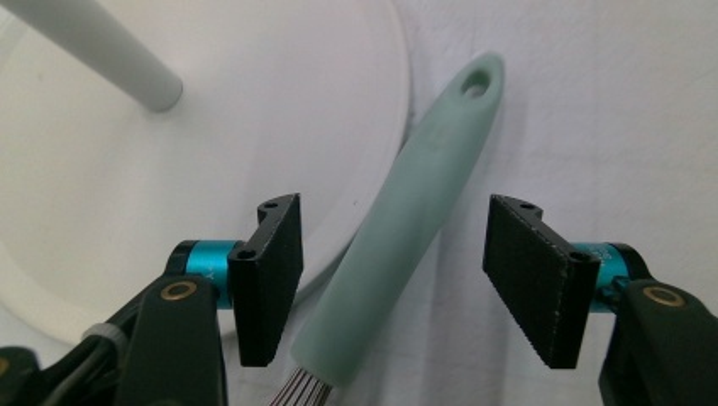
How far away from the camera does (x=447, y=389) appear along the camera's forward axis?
12.6 cm

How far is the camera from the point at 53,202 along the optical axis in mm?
156

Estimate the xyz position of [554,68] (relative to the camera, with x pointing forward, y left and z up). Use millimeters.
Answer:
(148, -79, 54)

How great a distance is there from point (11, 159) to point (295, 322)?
0.491ft

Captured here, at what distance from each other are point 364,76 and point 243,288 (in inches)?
4.11

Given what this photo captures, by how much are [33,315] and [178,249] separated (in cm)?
11.8

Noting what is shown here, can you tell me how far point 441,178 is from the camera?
0.124m

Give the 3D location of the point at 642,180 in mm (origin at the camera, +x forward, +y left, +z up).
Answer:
(133, -104, 8)

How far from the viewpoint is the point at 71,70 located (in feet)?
0.561

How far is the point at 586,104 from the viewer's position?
0.142m

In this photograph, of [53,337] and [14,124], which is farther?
[14,124]

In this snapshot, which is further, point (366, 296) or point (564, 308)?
point (366, 296)

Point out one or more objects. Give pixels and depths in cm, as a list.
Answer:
- mint-green whisk handle (405,229): 12.0 cm

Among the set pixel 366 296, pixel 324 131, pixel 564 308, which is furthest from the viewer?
pixel 324 131

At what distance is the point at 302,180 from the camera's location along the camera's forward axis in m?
0.140

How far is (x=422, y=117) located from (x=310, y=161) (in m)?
0.049

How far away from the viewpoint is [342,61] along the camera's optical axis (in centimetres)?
15.0

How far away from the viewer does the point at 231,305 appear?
0.243 feet
